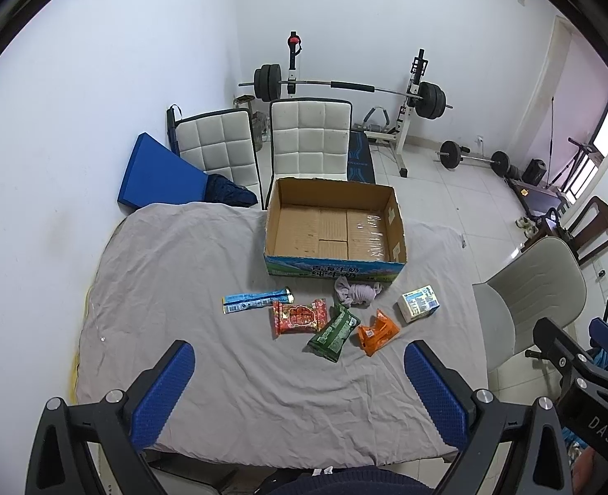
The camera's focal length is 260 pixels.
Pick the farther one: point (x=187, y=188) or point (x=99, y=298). Point (x=187, y=188) is more distant.
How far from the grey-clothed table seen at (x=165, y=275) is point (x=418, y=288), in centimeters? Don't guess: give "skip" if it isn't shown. It's about 70.3 centimeters.
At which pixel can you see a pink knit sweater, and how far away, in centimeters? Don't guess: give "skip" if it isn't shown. skip
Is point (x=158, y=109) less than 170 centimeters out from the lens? Yep.
